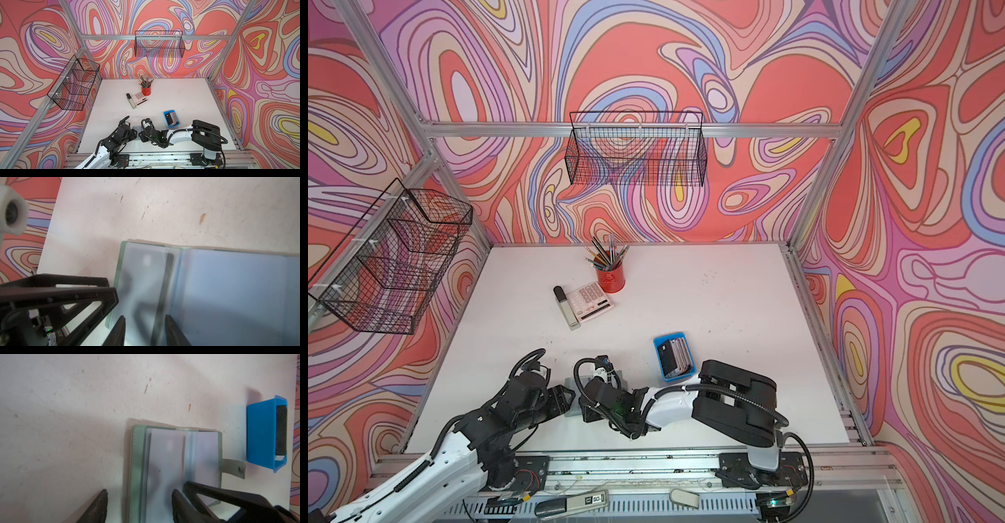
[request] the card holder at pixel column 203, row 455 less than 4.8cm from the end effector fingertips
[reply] No.
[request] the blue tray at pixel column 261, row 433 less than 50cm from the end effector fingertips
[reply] Yes.
